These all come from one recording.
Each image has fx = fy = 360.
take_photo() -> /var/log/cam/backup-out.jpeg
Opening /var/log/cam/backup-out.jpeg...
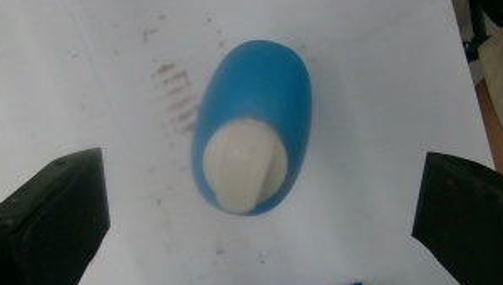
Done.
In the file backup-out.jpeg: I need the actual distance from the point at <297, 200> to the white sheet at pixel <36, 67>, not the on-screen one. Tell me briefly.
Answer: About 26.8 centimetres apart.
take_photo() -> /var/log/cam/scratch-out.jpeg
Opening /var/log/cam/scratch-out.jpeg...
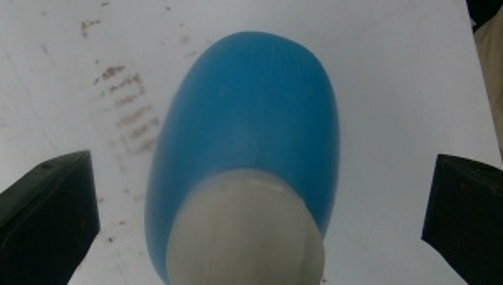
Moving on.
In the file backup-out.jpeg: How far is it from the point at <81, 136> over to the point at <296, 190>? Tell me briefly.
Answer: Straight line: 20.4 centimetres.
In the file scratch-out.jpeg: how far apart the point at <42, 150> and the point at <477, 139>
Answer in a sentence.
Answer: I get 31.9 centimetres.
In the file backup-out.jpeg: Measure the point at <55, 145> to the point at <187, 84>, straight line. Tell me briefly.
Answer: Around 13.7 centimetres, point to point.
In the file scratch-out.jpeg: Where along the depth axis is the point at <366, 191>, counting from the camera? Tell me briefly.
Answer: Around 27.9 centimetres.
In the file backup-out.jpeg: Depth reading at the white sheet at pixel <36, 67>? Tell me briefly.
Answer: 31.4 centimetres from the camera.
